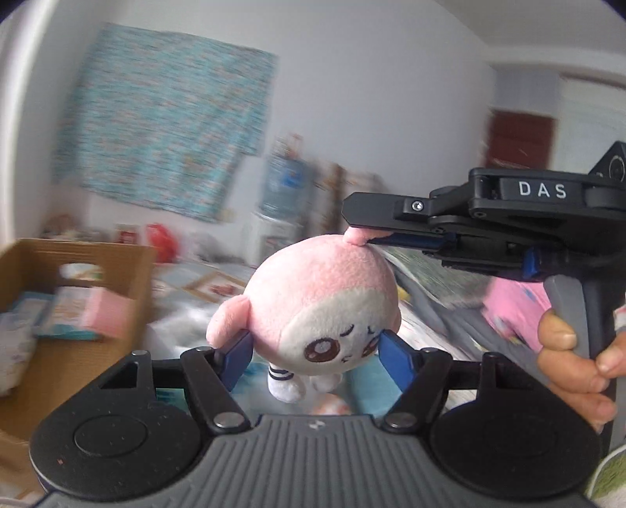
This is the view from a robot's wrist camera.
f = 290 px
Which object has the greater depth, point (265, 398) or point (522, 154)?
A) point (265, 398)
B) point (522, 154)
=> B)
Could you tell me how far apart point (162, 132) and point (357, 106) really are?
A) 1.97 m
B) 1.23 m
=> B)
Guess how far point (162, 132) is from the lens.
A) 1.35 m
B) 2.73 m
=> A)
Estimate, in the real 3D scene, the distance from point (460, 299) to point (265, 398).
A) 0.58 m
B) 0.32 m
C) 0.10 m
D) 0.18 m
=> A)
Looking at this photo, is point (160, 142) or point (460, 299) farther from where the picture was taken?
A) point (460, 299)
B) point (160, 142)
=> B)
